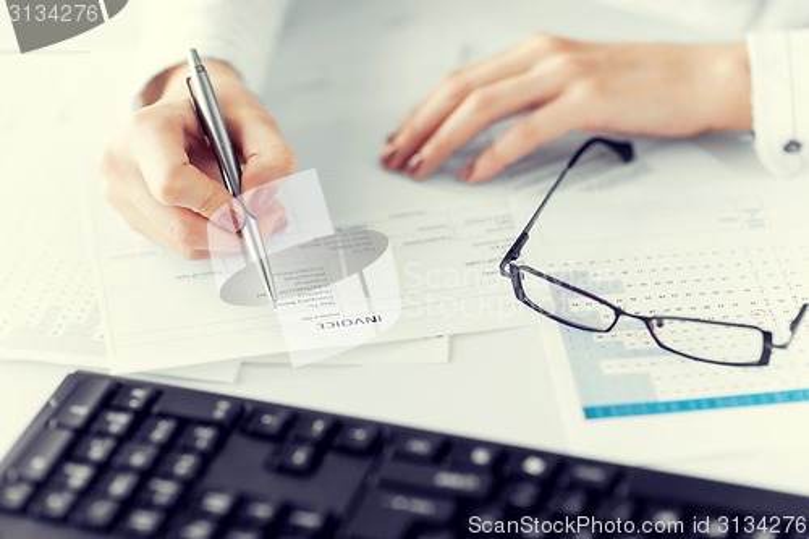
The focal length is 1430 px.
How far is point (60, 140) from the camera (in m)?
0.766
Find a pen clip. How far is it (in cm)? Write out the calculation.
Pixel: (198, 112)
Edge pixels: (186, 76), (209, 146)
Span in the image = √((209 − 186)² + (146 − 76)²) = 74 px
Actual span ≈ 3.5 cm
Distance from the camera = focal length × actual span / span in the image = 1430 × 3.5 / 74 = 67.6 cm
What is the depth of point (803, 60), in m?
0.718
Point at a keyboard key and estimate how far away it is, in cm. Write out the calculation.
Pixel: (437, 479)
Edge pixels: (381, 471), (491, 488)
Span in the image = √((491 − 381)² + (488 − 471)²) = 111 px
Actual span ≈ 4.1 cm
Distance from the camera = focal length × actual span / span in the image = 1430 × 4.1 / 111 = 52.8 cm
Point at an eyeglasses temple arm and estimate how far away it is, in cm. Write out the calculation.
Pixel: (571, 162)
Edge pixels: (500, 274), (610, 141)
Span in the image = √((610 − 500)² + (274 − 141)²) = 173 px
Actual span ≈ 8.7 cm
Distance from the camera = focal length × actual span / span in the image = 1430 × 8.7 / 173 = 71.9 cm
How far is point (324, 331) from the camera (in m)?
0.620
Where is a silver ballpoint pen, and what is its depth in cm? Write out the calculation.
Pixel: (227, 162)
Edge pixels: (188, 52), (272, 301)
Span in the image = √((272 − 188)² + (301 − 52)²) = 263 px
Actual span ≈ 12.1 cm
Distance from the camera = focal length × actual span / span in the image = 1430 × 12.1 / 263 = 65.8 cm
